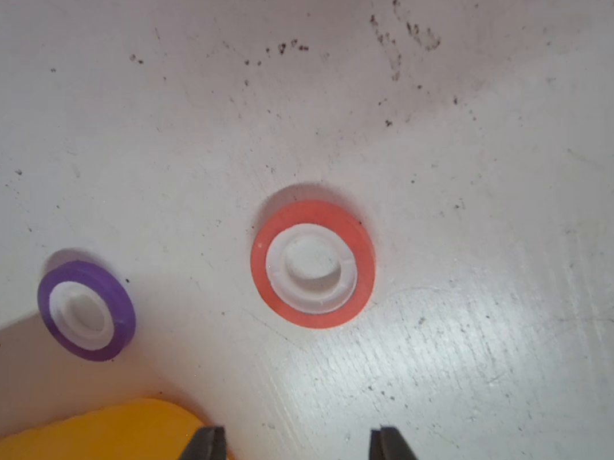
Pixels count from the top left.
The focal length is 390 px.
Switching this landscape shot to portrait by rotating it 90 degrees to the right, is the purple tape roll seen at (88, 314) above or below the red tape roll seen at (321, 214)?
above
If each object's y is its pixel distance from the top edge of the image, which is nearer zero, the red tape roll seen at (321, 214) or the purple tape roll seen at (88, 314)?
the red tape roll
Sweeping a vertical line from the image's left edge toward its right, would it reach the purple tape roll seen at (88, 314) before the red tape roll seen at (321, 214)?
yes
